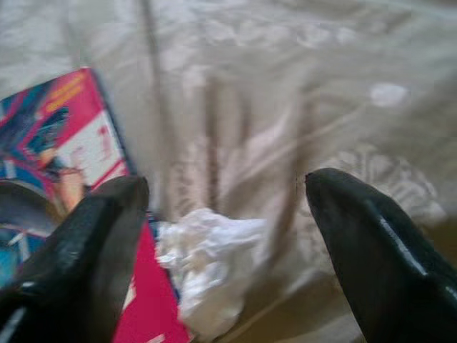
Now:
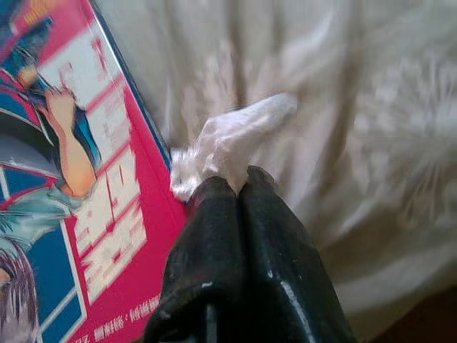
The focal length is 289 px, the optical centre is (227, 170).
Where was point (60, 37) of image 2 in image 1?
[74, 125]
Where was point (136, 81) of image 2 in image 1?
[132, 163]
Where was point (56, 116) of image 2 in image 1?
[67, 191]
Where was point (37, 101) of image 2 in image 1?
[52, 178]
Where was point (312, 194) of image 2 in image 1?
[264, 263]
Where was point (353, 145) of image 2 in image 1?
[298, 223]
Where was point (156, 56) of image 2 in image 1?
[150, 142]
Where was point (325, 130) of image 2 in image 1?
[277, 211]
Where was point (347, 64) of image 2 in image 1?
[296, 157]
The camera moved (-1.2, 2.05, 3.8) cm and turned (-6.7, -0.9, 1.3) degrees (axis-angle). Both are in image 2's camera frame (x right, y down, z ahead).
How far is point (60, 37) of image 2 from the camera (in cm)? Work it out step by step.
In image 1: (74, 125)
Lens distortion: small
With the camera's turn undone = (74, 125) rotated by (6.7, 0.9, -1.3) degrees = (75, 94)
Shift in y = 94 - 37 = 57 px
Pixels from centre = 94 - 170 = -76 px
Depth = (focal length × move down - pixels from centre × move ahead) / shift = (289 × 2.05 - (-76) × 3.8) / 57 = (592.45 - (-288.8)) / 57 = 881.25 / 57 = 15.5 cm
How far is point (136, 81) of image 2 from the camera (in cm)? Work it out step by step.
In image 1: (132, 163)
Lens distortion: small
With the camera's turn undone = (132, 163) rotated by (6.7, 0.9, -1.3) degrees = (136, 131)
Shift in y = 131 - 81 = 50 px
Pixels from centre = 131 - 170 = -39 px
Depth = (focal length × move down - pixels from centre × move ahead) / shift = (289 × 2.05 - (-39) × 3.8) / 50 = (592.45 - (-148.2)) / 50 = 740.65 / 50 = 14.8 cm
